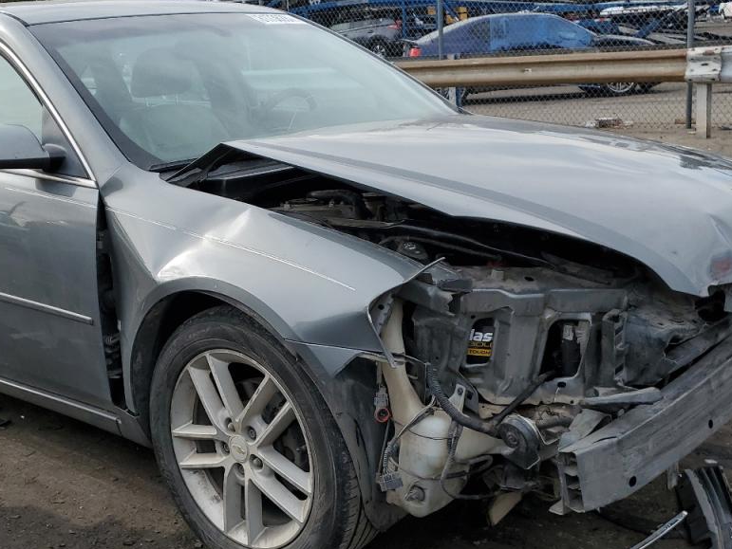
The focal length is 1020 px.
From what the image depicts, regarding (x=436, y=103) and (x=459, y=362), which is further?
(x=436, y=103)

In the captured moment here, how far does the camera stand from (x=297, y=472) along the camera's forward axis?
115 inches

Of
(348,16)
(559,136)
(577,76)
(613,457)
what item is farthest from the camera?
(348,16)

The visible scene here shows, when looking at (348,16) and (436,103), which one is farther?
(348,16)

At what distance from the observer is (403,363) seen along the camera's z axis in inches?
107

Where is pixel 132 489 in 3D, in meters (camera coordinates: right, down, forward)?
(-0.87, 0.81, 3.75)

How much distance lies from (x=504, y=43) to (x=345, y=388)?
40.8 ft

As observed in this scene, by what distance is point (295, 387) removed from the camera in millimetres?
2789

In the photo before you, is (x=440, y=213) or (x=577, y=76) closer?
(x=440, y=213)

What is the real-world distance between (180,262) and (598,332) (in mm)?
1210

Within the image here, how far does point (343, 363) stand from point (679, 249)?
929 mm

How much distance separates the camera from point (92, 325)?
3.31m

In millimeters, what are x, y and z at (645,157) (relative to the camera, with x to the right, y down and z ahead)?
(899, -377, 3404)

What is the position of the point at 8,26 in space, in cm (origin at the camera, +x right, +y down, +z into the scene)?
(-133, -93, 373)

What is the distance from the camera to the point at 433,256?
9.77ft

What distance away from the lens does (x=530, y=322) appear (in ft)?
8.97

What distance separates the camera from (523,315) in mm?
2720

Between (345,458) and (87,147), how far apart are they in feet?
4.63

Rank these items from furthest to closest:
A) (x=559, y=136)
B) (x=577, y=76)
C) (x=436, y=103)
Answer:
(x=577, y=76) → (x=436, y=103) → (x=559, y=136)

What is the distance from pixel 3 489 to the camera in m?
3.80

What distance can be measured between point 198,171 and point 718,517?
6.41 ft

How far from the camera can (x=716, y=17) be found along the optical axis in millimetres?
13676

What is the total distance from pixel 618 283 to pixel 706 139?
898cm
